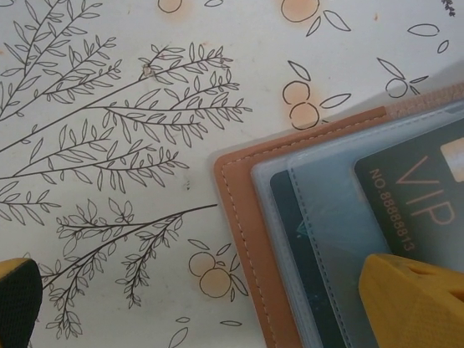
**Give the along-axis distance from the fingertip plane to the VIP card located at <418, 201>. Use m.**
0.009 meters.

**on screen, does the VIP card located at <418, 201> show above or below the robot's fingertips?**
Above.

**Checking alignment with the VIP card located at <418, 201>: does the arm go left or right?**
Right.

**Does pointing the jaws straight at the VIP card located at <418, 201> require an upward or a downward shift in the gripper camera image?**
Up.

